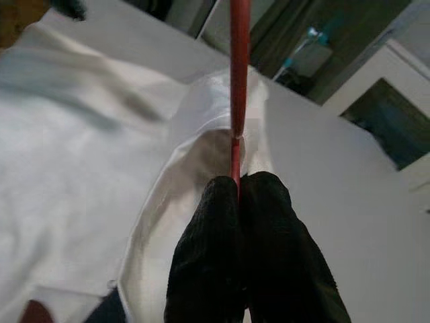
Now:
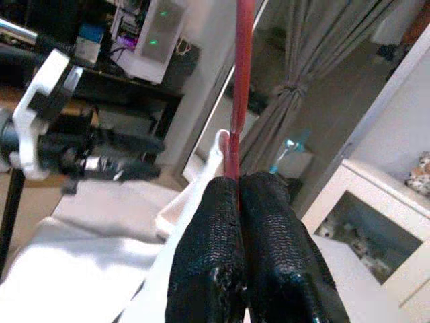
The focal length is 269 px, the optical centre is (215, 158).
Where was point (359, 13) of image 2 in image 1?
out of view
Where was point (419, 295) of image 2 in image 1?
[425, 186]
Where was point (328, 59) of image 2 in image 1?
out of view
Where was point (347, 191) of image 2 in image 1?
[382, 79]
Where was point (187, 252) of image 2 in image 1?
on the gripper
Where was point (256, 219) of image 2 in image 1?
on the gripper
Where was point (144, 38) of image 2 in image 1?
out of view
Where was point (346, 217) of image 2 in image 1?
[371, 107]
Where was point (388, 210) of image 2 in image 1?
[423, 101]
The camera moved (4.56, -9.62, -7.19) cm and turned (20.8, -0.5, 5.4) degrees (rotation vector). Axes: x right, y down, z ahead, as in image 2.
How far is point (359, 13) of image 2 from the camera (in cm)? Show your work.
Match in image 1: out of view, so can't triangulate
Estimated depth ≈ 110.9 cm
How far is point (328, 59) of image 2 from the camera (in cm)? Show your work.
Match in image 1: out of view, so can't triangulate
Estimated depth ≈ 119.9 cm
